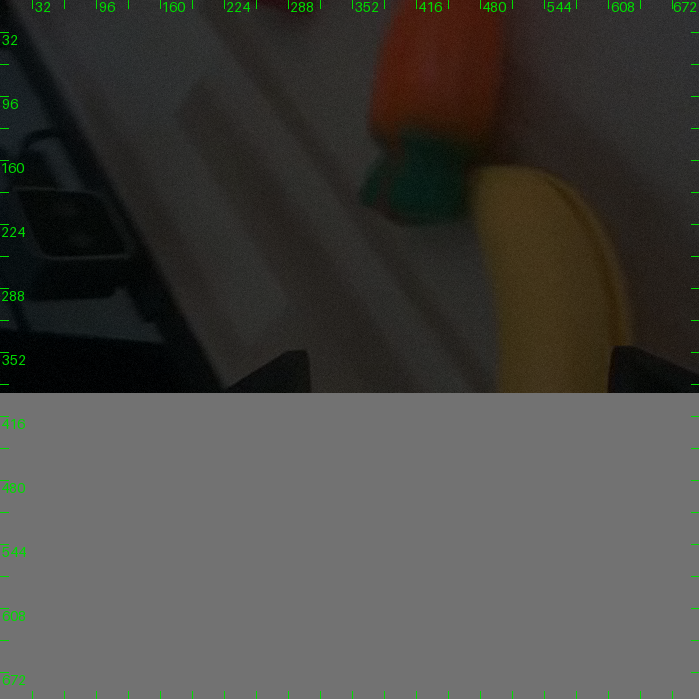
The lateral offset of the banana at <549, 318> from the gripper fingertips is 2.7 centimetres to the right.
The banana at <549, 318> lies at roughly 14.8 centimetres from the camera.
